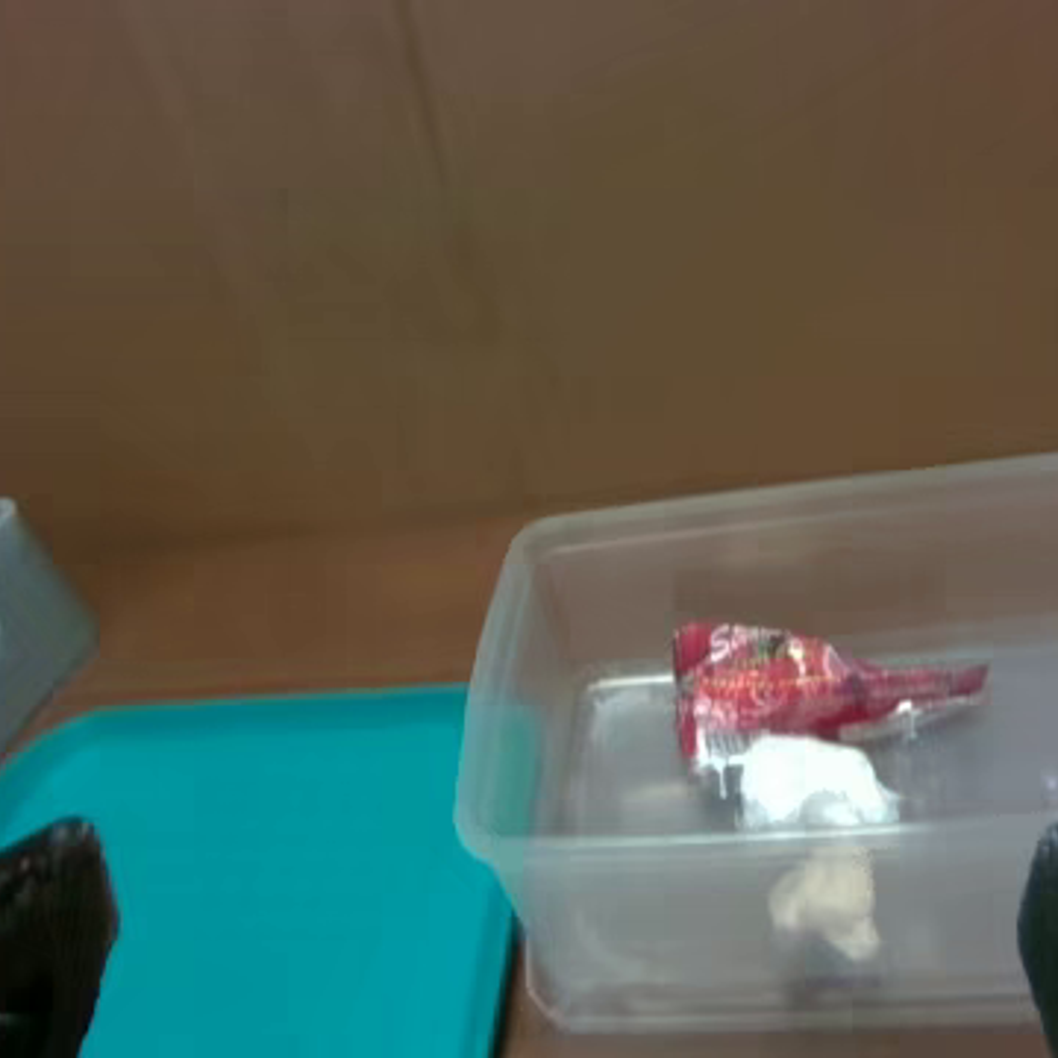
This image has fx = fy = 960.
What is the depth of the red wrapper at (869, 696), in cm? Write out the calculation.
Physical span ≈ 13.4 cm
Endpoints: (677, 696), (983, 696)
Span in pixels = 983 − 677 = 306 px
Depth = focal length × physical span / span in pixels = 960 × 13.4 / 306 = 42.0 cm
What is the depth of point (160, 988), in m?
0.396
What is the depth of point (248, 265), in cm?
57.7
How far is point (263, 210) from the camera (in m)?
0.555
